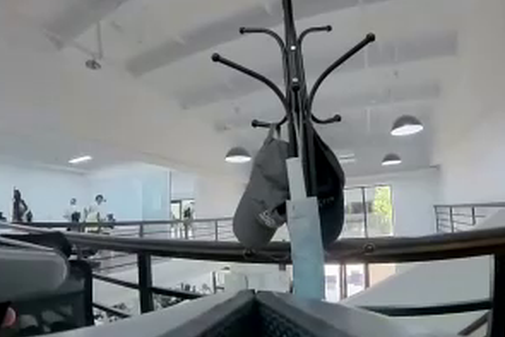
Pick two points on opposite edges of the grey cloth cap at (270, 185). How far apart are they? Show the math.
Physical span ≈ 26.6 cm
Endpoints: (248, 247), (285, 146)
Span in pixels = sqrt((285 - 248)^2 + (247 - 146)^2) = 108 px
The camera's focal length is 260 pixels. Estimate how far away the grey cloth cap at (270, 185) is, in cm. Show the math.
Depth = focal length * physical span / span in pixels = 260 * 26.6 / 108 = 64.0 cm
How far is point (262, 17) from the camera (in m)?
3.388
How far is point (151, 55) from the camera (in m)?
4.032
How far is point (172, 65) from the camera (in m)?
4.280
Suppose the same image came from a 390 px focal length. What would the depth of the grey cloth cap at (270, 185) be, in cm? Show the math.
Depth = focal length * physical span / span in pixels = 390 * 26.6 / 108 = 96.1 cm
